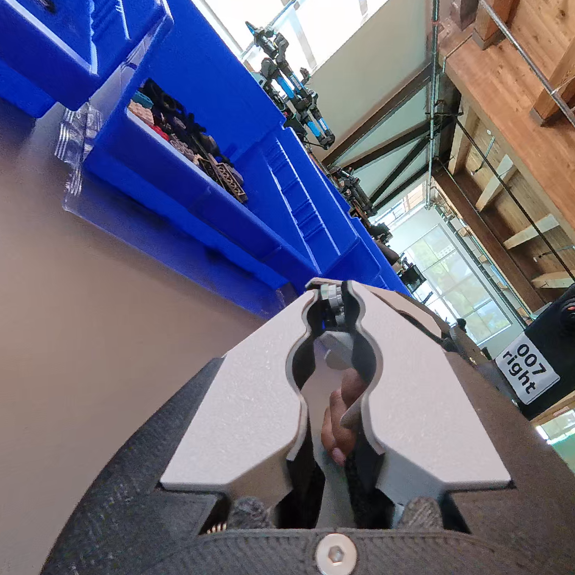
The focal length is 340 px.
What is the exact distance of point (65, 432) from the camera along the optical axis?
5.06 inches

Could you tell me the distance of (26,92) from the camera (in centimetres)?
23.0

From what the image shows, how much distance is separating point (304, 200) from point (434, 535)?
0.387m

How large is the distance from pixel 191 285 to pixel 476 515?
0.758 ft

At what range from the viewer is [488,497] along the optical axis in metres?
0.053

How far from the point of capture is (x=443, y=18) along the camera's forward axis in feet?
14.697

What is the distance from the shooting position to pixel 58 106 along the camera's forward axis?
27.7 centimetres

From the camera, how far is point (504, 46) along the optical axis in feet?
13.929

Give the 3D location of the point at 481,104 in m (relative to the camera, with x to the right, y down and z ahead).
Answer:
(2.502, -2.303, 4.346)

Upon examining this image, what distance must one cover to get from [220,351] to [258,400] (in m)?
0.154

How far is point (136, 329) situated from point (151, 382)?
0.103 feet

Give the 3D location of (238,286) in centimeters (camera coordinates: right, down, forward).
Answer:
(-4.0, 0.2, 30.8)

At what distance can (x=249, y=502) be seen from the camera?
0.058 metres

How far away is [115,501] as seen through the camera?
0.204 feet

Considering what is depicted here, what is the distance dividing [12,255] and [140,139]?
98 mm

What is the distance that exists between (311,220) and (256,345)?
0.305 m

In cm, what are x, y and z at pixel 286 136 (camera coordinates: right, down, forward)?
(0.4, -19.9, 49.4)

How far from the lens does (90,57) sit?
0.238 meters
